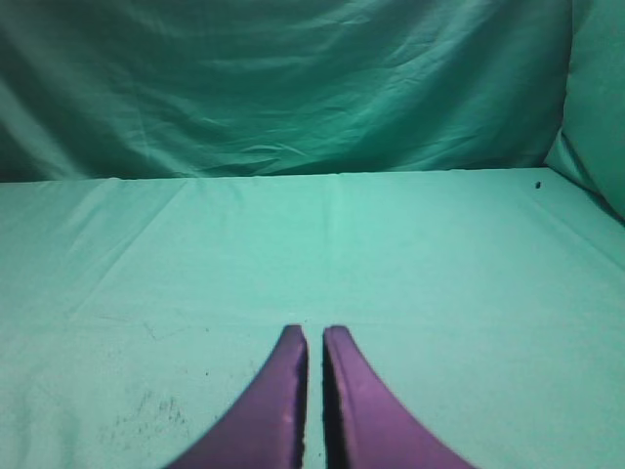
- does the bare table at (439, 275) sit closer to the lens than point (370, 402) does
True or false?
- False.
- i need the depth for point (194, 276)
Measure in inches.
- 19.4 inches.
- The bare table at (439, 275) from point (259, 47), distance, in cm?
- 42.5 centimeters.
